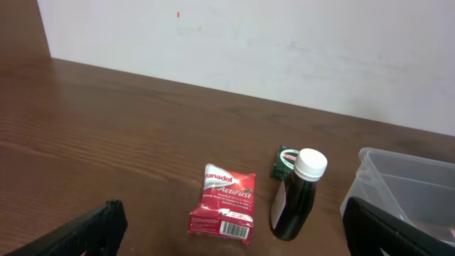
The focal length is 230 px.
How far is the dark bottle in front of your fingers, counting only the direction they point? In cm, please.
Answer: 11.3 centimeters
Determine the left-right offset of the dark bottle from the fingertips. In cm, please.
Answer: right 6.8 centimeters
Looking at the gripper, is the green Zam-Buk box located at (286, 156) off to its left or its right?
Answer: right
Left/right offset of the container located at (403, 182) with respect to the end effector? In cm, please.
Answer: right 21.7 centimeters
How far must you still advance to be level with the green Zam-Buk box? In cm, please.
Answer: 24.4 centimeters
how far ahead of the gripper tips is the container located at (403, 182) along its axis
In cm, please.
Answer: 15.6 centimeters
